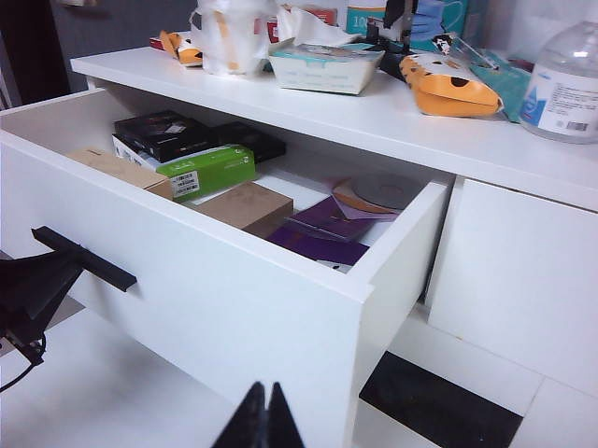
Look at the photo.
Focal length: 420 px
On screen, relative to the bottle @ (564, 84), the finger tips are lower.
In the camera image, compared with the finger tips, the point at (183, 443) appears lower.
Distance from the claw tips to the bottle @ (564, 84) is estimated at 425 millimeters.
